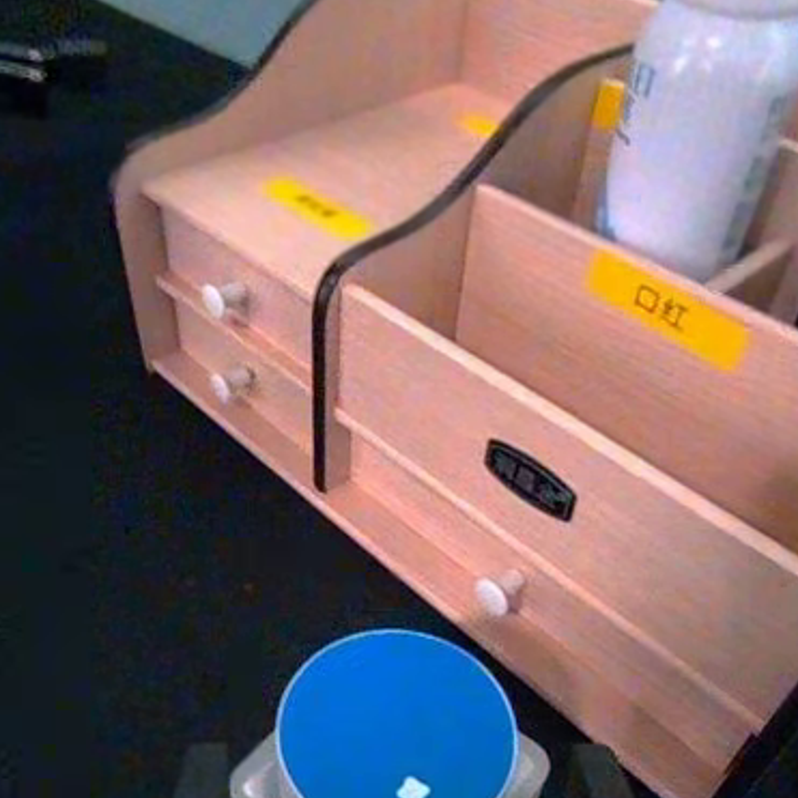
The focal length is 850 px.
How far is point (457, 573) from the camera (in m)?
0.284
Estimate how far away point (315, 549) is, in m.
0.298
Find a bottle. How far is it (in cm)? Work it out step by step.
Pixel: (721, 57)
Edges: (629, 85), (778, 141)
Span in the image = sqrt((778 - 629)**2 + (141 - 85)**2) = 159 px
Actual span ~ 4.2 cm
Distance = focal length * actual span / span in the image = 850 * 4.2 / 159 = 22.5 cm
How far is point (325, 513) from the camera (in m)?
0.308
